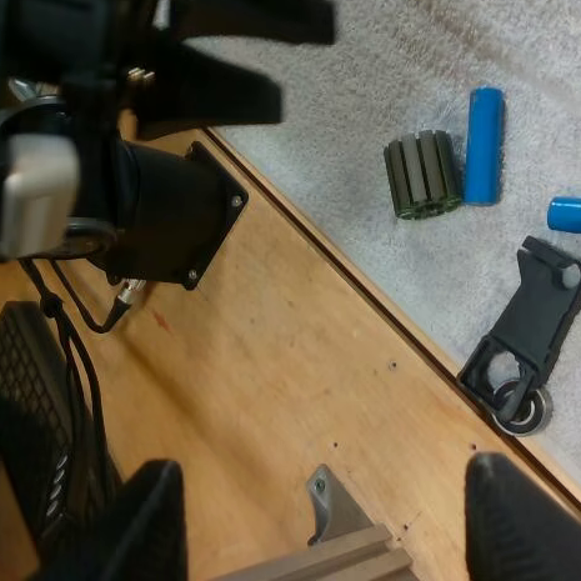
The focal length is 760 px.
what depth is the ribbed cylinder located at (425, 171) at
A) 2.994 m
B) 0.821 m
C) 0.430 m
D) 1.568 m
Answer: C) 0.430 m
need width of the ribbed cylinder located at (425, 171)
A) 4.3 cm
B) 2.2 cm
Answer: A) 4.3 cm
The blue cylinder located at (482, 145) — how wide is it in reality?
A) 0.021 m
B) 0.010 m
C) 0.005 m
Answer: A) 0.021 m
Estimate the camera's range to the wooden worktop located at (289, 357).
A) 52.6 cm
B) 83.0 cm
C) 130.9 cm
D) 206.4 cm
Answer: A) 52.6 cm
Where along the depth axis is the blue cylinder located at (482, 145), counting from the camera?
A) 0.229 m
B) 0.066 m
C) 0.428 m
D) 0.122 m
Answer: C) 0.428 m
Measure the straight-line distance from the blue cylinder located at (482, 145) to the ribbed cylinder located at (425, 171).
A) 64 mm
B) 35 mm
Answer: B) 35 mm
